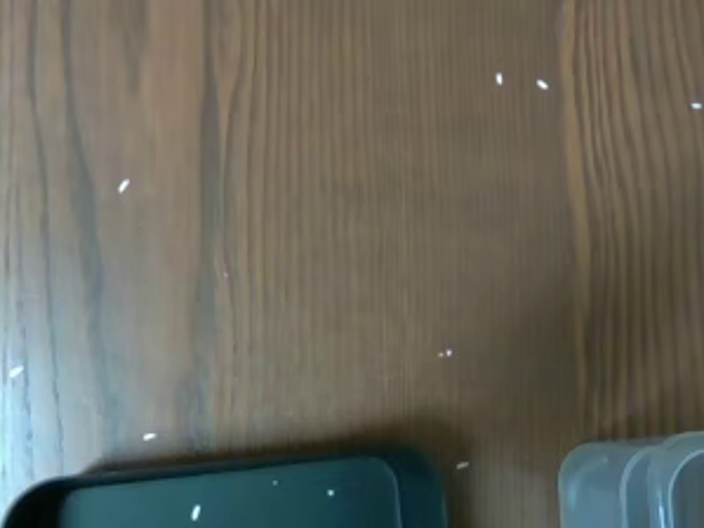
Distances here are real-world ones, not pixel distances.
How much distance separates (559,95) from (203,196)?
0.655ft

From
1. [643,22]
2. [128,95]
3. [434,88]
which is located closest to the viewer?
[128,95]

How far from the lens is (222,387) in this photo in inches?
14.13

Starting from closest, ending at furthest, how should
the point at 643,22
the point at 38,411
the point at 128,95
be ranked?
the point at 38,411 → the point at 128,95 → the point at 643,22

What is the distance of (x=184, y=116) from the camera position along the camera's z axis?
377 mm

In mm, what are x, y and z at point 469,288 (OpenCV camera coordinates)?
(59, 13, 397)

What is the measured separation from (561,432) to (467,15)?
0.737ft

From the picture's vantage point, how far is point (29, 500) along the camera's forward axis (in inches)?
12.76

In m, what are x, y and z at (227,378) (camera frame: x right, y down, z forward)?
(-0.060, 0.055, 0.360)

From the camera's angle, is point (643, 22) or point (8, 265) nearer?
point (8, 265)

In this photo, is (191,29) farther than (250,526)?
Yes

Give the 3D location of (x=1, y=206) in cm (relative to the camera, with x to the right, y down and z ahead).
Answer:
(-16.4, -2.7, 34.9)

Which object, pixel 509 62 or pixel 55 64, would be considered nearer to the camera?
pixel 55 64

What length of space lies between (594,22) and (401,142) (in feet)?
0.44

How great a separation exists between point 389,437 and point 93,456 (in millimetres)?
142

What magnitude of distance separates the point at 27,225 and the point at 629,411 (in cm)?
31.7

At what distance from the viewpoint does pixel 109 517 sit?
1.095 ft

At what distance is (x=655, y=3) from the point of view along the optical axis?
0.45 metres

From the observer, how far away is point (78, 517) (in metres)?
0.33

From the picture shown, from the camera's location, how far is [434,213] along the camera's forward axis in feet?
1.31

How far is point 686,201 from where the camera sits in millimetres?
434

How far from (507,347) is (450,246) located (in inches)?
2.33

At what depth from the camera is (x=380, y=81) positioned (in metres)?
0.40
